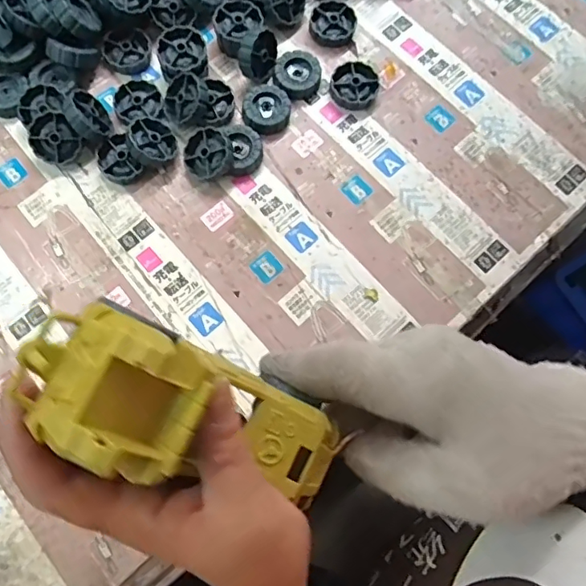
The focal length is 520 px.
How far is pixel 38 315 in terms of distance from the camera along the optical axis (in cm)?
36.8

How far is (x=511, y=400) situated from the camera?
0.25 m

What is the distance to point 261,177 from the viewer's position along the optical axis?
0.41 metres

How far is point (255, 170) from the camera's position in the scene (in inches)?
16.03

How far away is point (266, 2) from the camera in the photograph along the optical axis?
420mm

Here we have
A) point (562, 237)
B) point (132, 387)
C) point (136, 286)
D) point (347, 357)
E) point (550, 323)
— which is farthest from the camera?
point (550, 323)

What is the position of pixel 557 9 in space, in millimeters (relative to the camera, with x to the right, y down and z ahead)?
(225, -245, 466)

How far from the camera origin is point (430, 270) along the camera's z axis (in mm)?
405

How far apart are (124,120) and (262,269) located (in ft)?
0.53

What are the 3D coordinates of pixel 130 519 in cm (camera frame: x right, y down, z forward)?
(-6.8, 9.3, 21.3)

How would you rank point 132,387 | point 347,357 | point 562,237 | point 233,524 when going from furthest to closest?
point 562,237 > point 347,357 > point 233,524 > point 132,387

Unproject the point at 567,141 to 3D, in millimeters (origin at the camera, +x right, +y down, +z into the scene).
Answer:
(218, -122, 439)

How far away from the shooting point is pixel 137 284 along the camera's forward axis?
1.241 ft

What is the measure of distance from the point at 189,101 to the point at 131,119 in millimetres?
49

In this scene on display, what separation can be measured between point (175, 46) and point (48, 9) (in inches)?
3.86

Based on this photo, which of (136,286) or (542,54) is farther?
(542,54)

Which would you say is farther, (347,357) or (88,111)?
(88,111)

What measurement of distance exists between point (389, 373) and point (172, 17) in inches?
13.69

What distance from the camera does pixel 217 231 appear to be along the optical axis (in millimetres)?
395

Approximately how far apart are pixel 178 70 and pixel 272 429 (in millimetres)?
296

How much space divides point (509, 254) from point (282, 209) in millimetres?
176

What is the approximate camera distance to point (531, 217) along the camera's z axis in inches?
16.65

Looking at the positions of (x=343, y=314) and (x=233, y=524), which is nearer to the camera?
(x=233, y=524)
